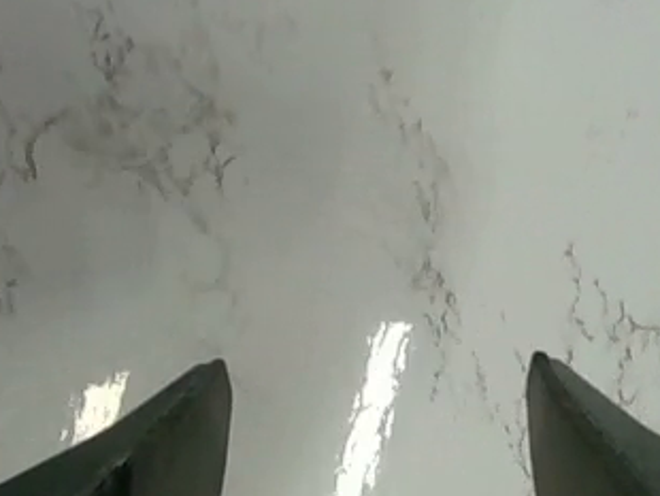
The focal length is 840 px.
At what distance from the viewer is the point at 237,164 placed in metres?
0.173

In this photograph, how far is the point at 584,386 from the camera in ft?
0.393

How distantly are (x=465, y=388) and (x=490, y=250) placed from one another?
37 mm

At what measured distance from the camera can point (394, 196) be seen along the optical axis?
19.4cm

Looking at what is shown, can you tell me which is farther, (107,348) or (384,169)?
(384,169)

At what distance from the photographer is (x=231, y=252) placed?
0.177 m

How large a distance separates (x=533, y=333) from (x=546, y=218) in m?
0.032

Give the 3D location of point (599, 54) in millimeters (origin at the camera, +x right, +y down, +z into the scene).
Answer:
(71, -51, 216)

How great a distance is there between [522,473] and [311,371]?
0.264 ft

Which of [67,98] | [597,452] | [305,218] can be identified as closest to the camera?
[597,452]

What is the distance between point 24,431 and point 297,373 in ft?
0.191

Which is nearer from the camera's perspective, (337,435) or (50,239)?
(50,239)

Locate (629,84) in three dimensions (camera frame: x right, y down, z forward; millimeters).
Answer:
(81, -45, 223)

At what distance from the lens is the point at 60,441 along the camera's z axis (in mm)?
167

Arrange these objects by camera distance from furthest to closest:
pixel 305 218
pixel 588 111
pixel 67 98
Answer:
pixel 588 111 > pixel 305 218 > pixel 67 98

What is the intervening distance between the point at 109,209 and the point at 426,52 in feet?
0.259

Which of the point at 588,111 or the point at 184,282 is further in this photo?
the point at 588,111

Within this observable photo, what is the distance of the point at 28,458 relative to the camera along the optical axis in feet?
0.540

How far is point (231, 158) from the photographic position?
17.3 cm

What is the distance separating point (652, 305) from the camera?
9.70 inches

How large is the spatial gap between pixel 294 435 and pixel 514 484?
0.249 feet

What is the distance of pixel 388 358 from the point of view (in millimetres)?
202

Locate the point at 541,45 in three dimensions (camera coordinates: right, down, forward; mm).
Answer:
(53, -50, 206)
